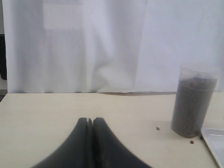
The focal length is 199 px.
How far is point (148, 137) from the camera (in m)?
0.51
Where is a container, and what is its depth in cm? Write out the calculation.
Pixel: (192, 101)
Endpoints: (187, 137), (201, 63)
Size in the image = sqrt((201 - 187)^2 + (137 - 63)^2) = 75 px
Actual size: about 18.7 cm
Distance from the camera = focal length * actual size / size in the image = 199 * 18.7 / 75 = 49.6 cm
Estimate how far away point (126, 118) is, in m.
0.59
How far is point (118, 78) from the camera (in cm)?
72.5
